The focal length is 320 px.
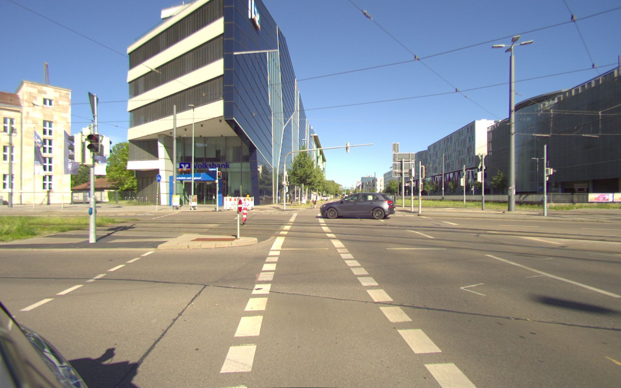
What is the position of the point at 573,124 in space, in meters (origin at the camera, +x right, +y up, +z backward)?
(56.60, 13.99, -68.27)

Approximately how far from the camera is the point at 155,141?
40.9m

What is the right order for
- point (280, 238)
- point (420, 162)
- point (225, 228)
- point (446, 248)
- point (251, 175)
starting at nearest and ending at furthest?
point (446, 248), point (280, 238), point (225, 228), point (420, 162), point (251, 175)

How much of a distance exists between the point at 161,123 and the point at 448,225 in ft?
107

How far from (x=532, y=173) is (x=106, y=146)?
93759 millimetres

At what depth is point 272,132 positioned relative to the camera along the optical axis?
1753 inches

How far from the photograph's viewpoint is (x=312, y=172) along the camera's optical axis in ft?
126

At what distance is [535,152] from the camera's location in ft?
261

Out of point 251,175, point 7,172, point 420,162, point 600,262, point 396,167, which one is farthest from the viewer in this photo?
point 7,172

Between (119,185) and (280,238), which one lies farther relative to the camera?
(119,185)

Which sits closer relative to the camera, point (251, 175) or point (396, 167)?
point (396, 167)

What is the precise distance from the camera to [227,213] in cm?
2422

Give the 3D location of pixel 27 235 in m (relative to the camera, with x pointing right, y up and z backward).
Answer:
(-9.71, -1.44, -11.24)

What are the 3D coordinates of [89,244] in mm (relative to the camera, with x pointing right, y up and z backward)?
(-6297, -1469, -9390)

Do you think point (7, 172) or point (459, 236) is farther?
point (7, 172)

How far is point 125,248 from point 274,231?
5.30m

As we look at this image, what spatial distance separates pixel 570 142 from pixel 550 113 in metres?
10.9

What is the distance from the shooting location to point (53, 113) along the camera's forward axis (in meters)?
43.3

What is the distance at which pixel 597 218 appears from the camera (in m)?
18.3

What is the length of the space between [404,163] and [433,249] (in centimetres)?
2348

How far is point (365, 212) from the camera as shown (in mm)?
17581

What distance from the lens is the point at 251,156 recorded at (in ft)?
118

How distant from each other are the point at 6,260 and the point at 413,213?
20.5m
